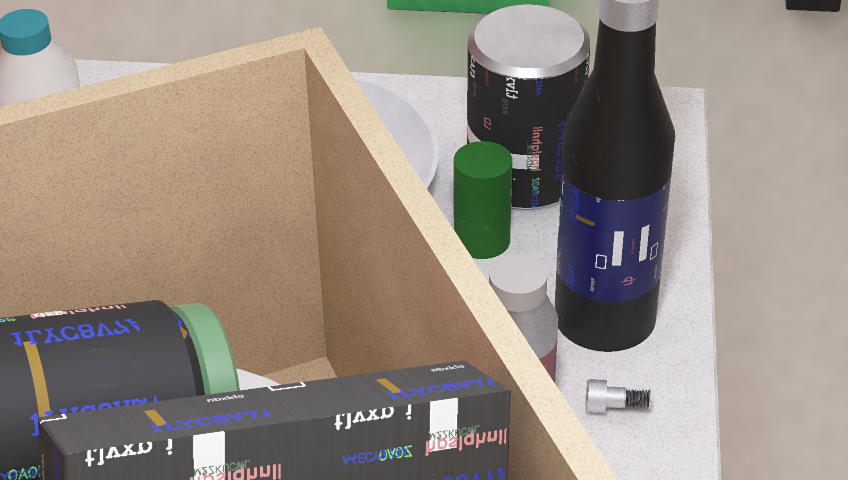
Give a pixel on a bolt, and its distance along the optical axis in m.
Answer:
[613, 397], 0.975 m

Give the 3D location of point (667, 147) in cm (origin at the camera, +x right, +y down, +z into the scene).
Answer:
(12.9, -4.9, 93.6)

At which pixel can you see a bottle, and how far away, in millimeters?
(615, 187), 937 millimeters

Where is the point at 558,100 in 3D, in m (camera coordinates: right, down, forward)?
(0.080, -0.083, 1.056)

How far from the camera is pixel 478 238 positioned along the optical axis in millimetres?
1069

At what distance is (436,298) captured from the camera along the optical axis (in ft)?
2.540

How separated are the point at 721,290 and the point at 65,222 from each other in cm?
134.5

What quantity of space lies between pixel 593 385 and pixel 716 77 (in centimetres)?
151.4

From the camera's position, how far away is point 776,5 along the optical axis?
255.3 cm

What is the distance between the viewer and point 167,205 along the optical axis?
89.9 centimetres

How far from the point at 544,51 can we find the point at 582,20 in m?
1.500

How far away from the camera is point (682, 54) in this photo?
2.467 m

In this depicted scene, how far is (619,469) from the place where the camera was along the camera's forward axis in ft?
3.131

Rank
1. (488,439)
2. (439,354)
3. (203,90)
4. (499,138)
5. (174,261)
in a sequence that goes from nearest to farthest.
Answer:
(488,439) < (439,354) < (203,90) < (174,261) < (499,138)

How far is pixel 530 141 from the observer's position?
1.072 metres

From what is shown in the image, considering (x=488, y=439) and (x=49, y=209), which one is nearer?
(x=488, y=439)

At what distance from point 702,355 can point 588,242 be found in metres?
0.107

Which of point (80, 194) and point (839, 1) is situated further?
point (839, 1)

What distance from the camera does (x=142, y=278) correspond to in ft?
3.030
